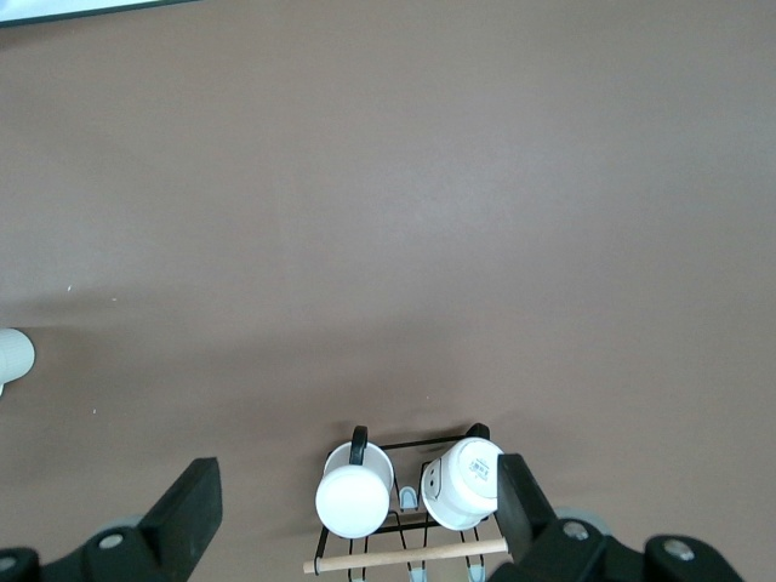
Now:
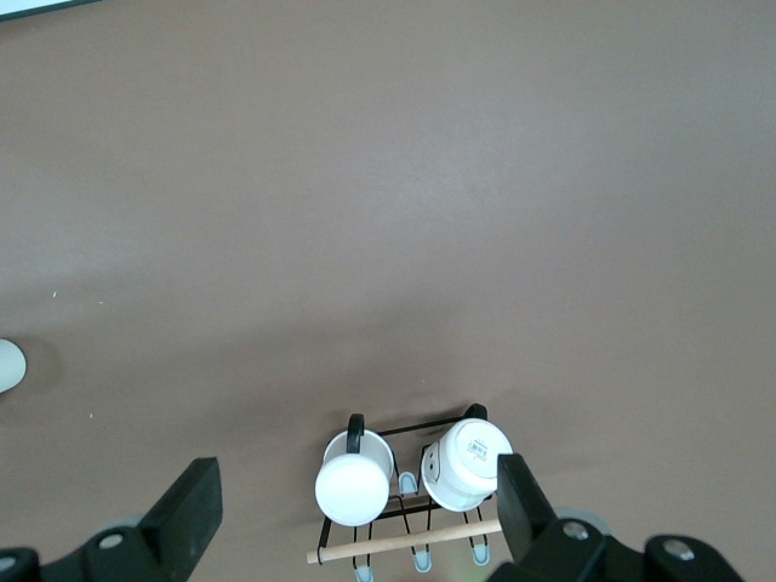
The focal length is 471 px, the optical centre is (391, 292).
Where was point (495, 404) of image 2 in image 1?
[497, 425]
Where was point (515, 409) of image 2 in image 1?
[517, 431]
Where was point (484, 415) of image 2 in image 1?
[486, 435]
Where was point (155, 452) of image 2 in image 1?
[156, 452]
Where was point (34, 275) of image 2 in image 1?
[51, 268]
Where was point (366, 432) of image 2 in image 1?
[369, 445]
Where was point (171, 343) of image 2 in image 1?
[180, 344]
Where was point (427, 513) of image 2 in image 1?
[423, 530]
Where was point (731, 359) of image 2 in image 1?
[732, 394]
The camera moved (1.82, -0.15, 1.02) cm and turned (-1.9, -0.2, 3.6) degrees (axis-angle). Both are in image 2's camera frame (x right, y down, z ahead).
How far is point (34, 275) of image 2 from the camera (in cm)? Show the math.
Match in image 1: (51, 268)
Lens distortion: small
Corrected for the turn = (51, 268) rotated by (1.9, 0.2, -3.6) degrees = (52, 274)
Shift in x = 52 - 34 = 18 px
Pixels from centre = 52 - 391 = -339 px
Depth = (focal length · move right - pixels from centre · move ahead) / shift = (471 · 1.82 - (-339) · 1.02) / 18 = (857.22 - (-345.78)) / 18 = 1203 / 18 = 66.8 cm
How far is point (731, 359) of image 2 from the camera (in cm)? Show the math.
Match in image 1: (732, 394)
Lens distortion: small
Corrected for the turn = (732, 394) rotated by (1.9, 0.2, -3.6) degrees = (738, 356)
Shift in x = 738 - 731 = 7 px, too small to triangulate
Depth by eye ≈ 67.6 cm
